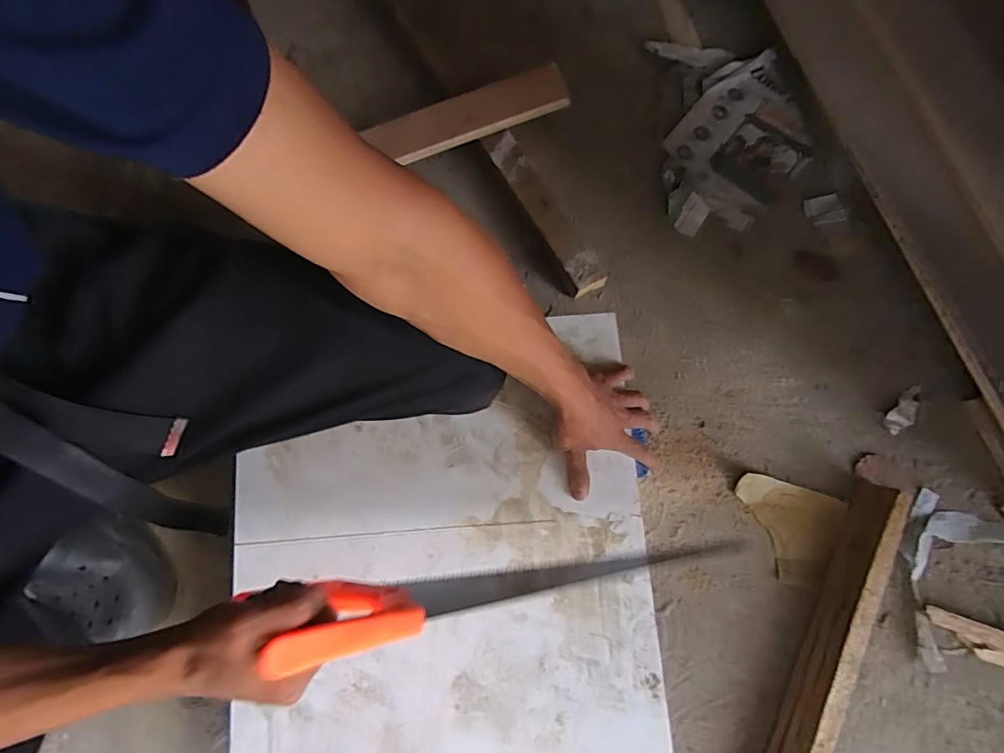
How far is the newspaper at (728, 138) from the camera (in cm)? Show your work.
Edge pixels: (688, 46), (688, 235)
Real span ~ 27.0 cm
Span in pixels = 235 - 46 = 189 px
Focal length ~ 490 px
Depth = focal length * real span / span in pixels = 490 * 27.0 / 189 = 70.0 cm
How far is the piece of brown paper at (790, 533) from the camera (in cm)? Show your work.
Edge pixels: (734, 488), (842, 524)
Real span ~ 13.9 cm
Span in pixels = sqrt((842 - 734)**2 + (524 - 488)**2) = 114 px
Depth = focal length * real span / span in pixels = 490 * 13.9 / 114 = 59.7 cm
